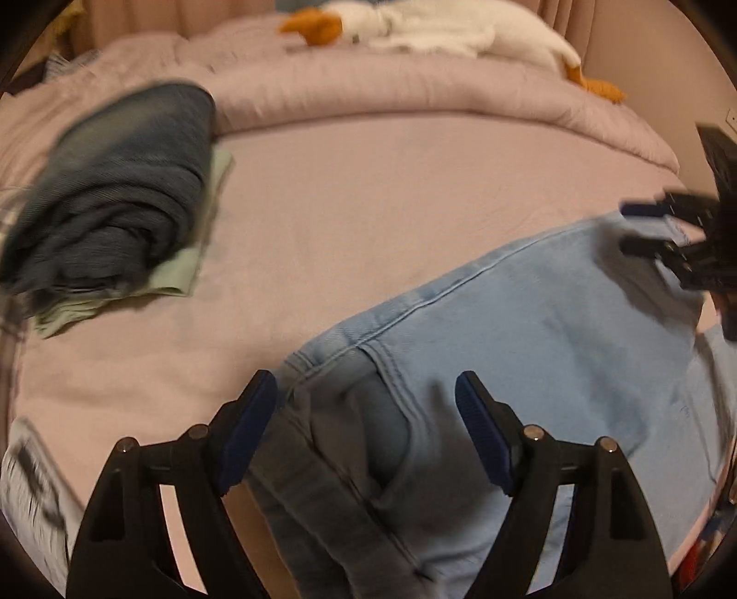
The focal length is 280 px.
Input: Work out how far point x=167, y=392 is from the camera's viewpoint. Give it in mm. Leave out the unit.
Output: 117
Input: Is point x=217, y=274 set back farther from the camera than point x=440, y=98?
Output: Nope.
Input: How far do you reckon point x=265, y=321 is from point x=167, y=392 (mm)? Leave out the unit.
Output: 69
Input: how far away is point x=440, y=98 from point x=493, y=307
Give it in mm. Leave out the unit.
Output: 285
